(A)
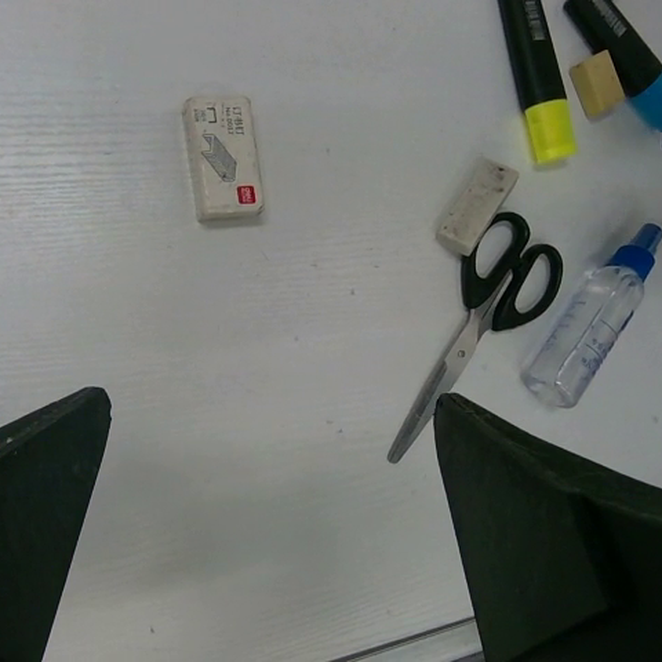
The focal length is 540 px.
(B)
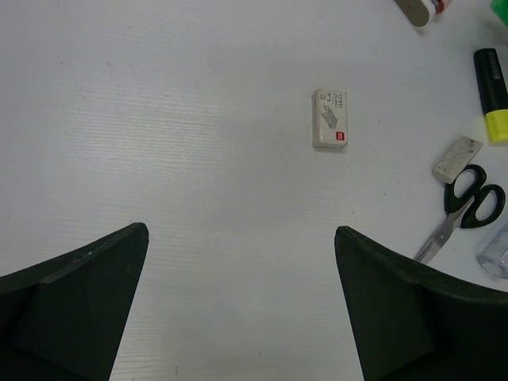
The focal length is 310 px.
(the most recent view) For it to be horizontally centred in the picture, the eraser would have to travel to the left.
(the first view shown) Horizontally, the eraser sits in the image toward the left.
